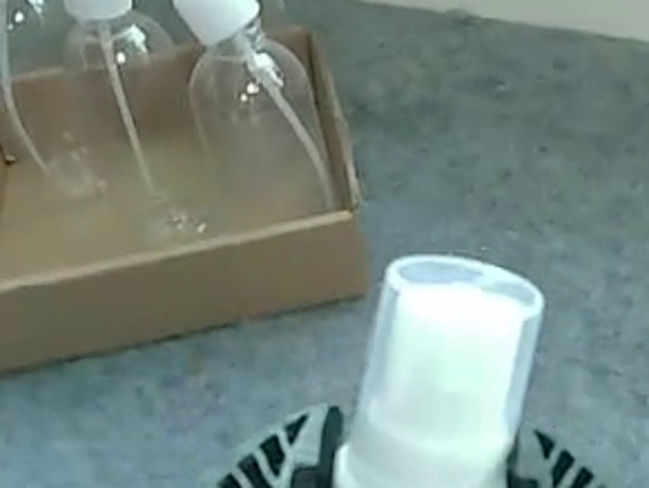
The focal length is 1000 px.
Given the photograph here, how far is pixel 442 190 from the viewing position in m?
0.427

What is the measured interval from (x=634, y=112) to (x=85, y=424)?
0.880 feet

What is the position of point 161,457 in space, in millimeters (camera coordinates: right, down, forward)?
(-53, 71, 343)

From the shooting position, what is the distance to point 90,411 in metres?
0.364

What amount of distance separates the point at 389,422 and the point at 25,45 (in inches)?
13.97

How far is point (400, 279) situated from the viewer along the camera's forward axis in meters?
0.118

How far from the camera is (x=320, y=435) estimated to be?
0.126 m

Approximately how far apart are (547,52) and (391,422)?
1.359 ft

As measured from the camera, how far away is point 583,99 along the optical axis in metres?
0.462

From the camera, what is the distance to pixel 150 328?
0.378 m

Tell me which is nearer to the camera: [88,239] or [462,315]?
[462,315]

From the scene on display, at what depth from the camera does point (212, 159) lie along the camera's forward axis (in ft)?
1.222

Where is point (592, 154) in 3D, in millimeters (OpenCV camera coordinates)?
(117, -39, 429)

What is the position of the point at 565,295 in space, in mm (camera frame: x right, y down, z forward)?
(89, 19, 366)

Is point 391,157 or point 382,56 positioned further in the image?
point 382,56

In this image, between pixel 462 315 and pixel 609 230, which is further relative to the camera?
pixel 609 230

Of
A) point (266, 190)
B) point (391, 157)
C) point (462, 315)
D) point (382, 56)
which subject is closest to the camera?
point (462, 315)

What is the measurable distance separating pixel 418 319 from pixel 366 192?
0.325 m

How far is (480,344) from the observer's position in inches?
4.41

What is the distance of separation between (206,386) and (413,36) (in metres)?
0.249

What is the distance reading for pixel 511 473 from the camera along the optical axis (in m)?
0.117

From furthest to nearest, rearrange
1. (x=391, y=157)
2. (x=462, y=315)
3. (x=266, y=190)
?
(x=391, y=157) → (x=266, y=190) → (x=462, y=315)
